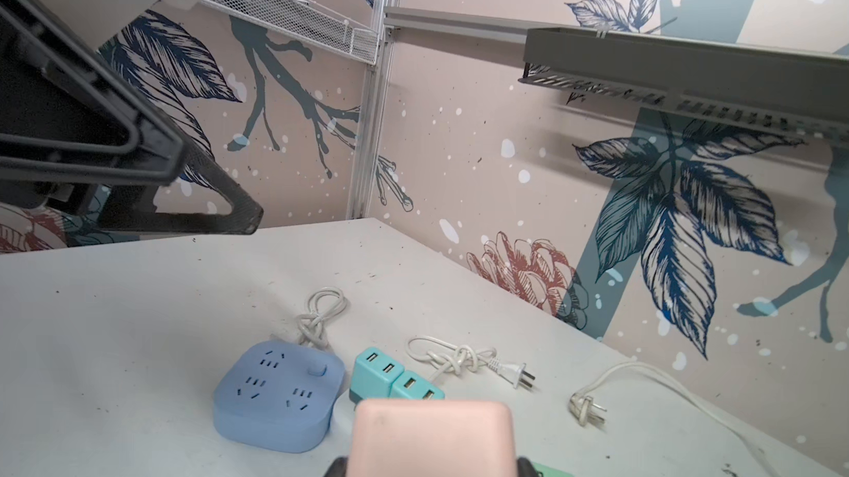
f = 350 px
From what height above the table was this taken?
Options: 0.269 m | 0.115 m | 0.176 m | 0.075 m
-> 0.269 m
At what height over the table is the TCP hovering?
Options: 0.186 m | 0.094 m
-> 0.186 m
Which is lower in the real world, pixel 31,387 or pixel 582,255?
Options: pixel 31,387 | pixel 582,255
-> pixel 31,387
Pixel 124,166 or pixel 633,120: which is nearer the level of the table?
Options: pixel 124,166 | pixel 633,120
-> pixel 124,166
